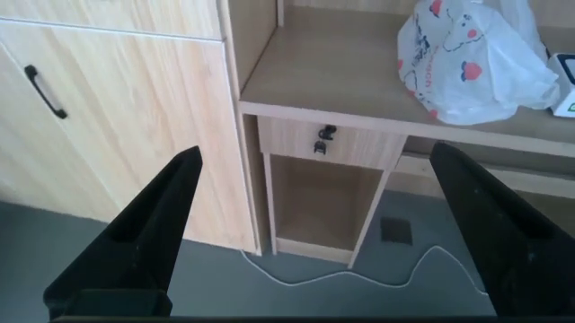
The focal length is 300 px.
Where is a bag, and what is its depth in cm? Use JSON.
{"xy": [476, 63], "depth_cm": 40.5}
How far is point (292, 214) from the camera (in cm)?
96.5
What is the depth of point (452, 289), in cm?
95.3
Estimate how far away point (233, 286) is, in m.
0.92
